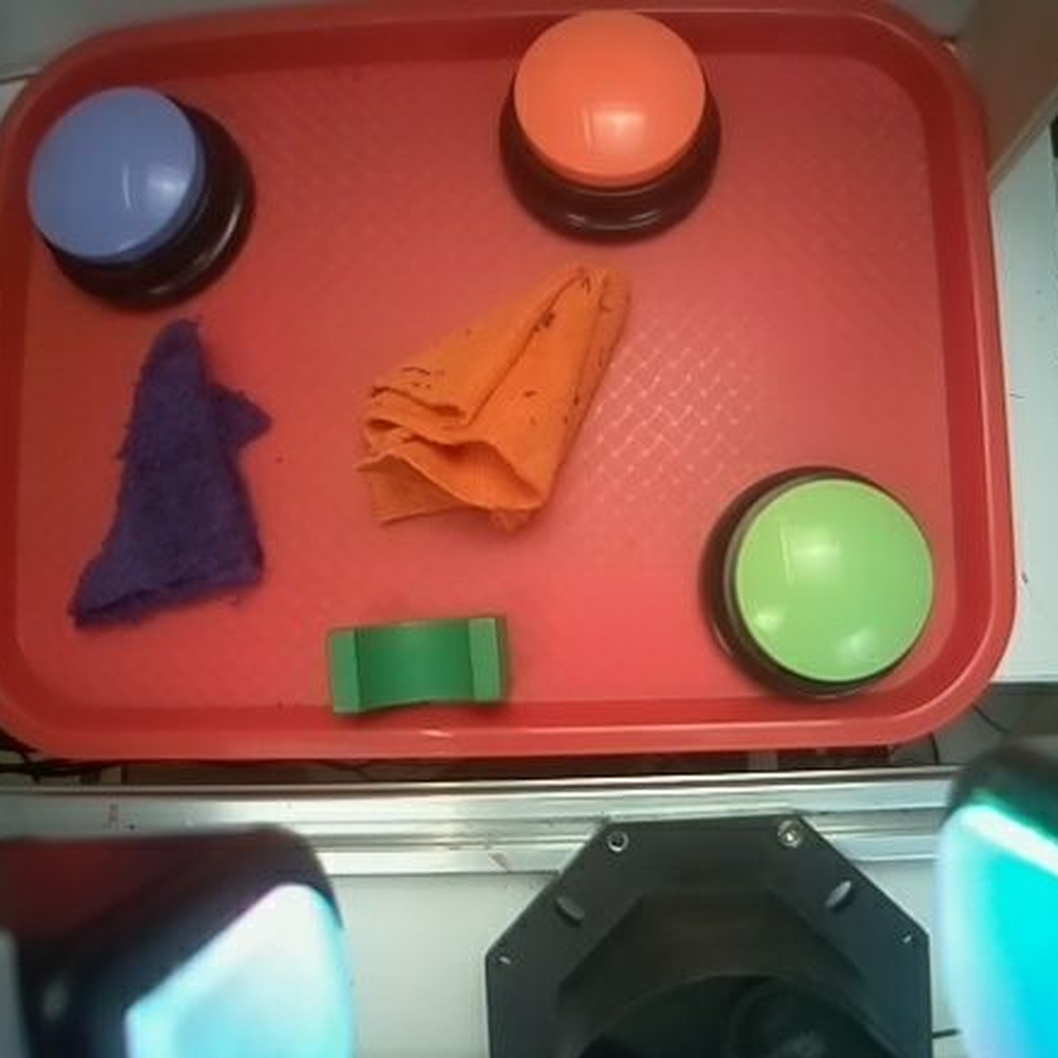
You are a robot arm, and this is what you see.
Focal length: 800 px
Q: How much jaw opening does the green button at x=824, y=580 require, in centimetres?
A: 7.2 cm
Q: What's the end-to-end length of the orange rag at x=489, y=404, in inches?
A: 4.1 in
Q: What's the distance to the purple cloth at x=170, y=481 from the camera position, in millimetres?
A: 294 mm
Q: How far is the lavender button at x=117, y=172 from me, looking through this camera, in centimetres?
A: 28.8 cm
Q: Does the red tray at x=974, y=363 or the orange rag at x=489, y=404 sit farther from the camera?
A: the red tray
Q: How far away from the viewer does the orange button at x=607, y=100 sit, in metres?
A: 0.282 m
